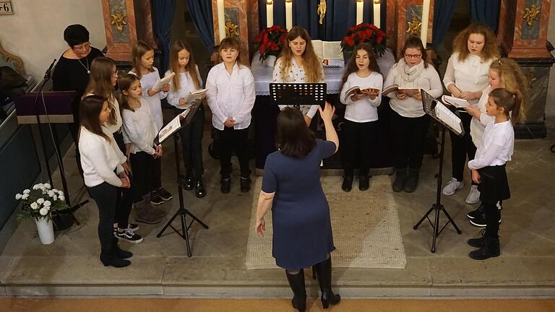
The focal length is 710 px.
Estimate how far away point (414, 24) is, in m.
6.87
